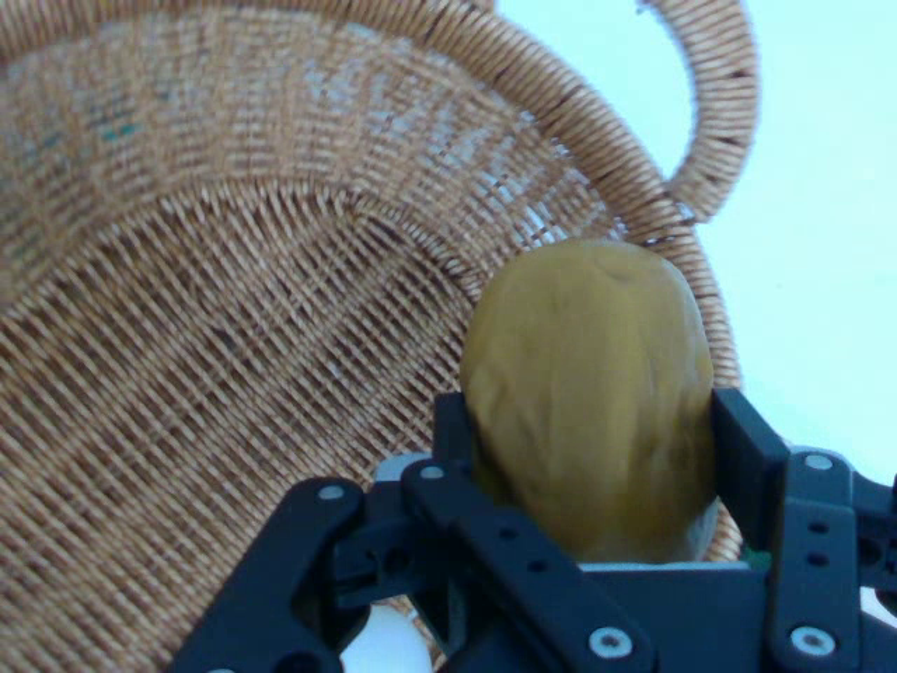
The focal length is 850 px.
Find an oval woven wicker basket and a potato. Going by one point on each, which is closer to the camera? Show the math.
Oval woven wicker basket: pixel (212, 352), depth: about 29.0 cm
Potato: pixel (587, 400), depth: about 16.5 cm
Depths: 16.5 < 29.0
Closer: potato
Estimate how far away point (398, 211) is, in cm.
31.3
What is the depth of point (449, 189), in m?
0.314
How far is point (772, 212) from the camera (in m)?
0.369
